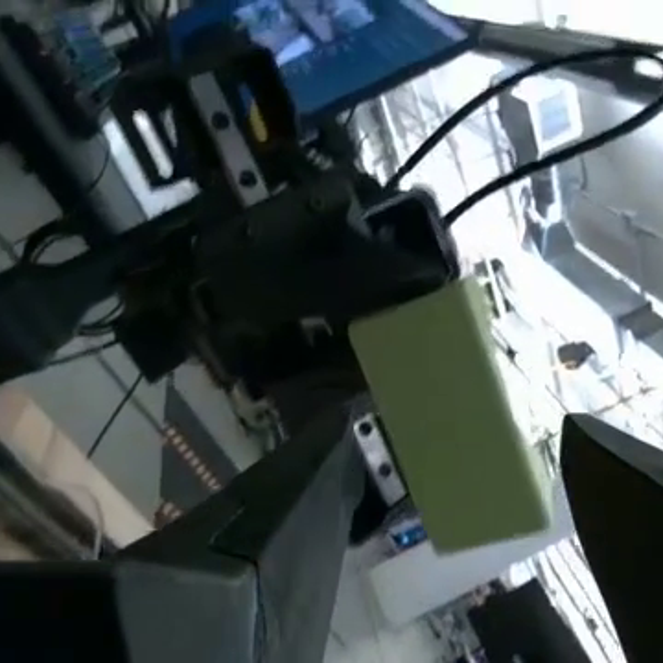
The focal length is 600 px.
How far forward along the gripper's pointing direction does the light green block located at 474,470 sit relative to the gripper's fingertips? 24 millimetres ahead.
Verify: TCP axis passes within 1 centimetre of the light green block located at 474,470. no
